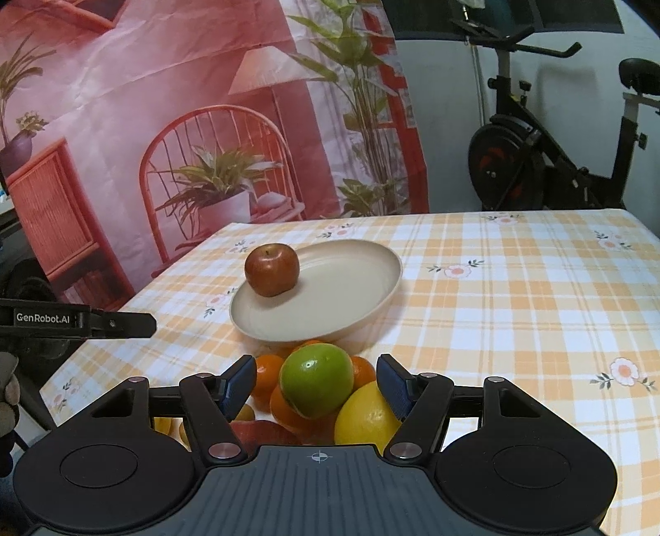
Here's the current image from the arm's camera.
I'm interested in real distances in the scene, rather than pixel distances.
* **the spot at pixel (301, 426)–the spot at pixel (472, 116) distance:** 168.6 cm.
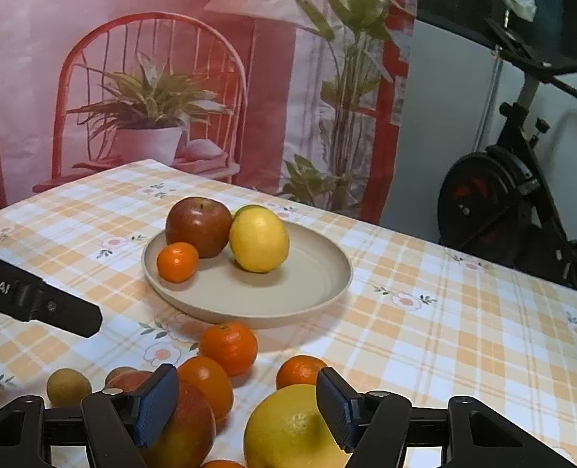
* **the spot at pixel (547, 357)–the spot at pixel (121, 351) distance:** 38.9 cm.
